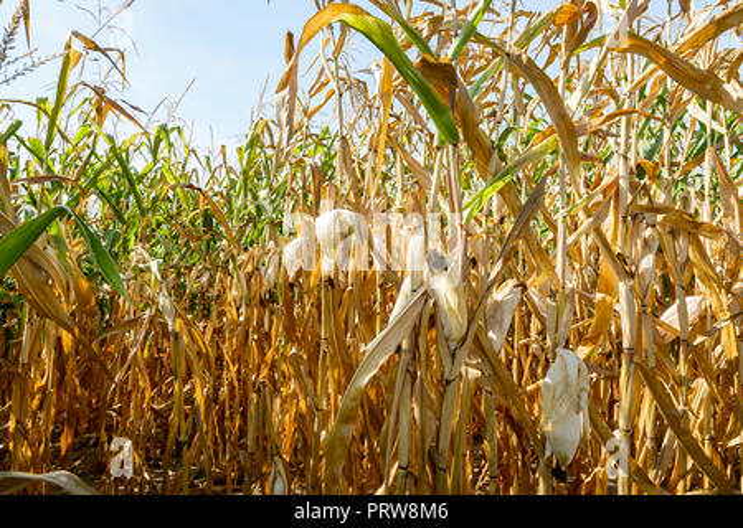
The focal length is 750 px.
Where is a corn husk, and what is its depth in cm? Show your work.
Location: (565, 405)
Edge pixels: (562, 464), (568, 350)
Size in pixels = sqrt((568 - 562)**2 + (464 - 350)**2) = 114 px
Real size ~ 22.0 cm
Distance = focal length * real size / size in pixels = 750 * 22.0 / 114 = 144.7 cm
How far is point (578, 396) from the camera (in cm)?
145.2
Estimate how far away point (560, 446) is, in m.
1.431
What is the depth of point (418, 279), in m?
1.496
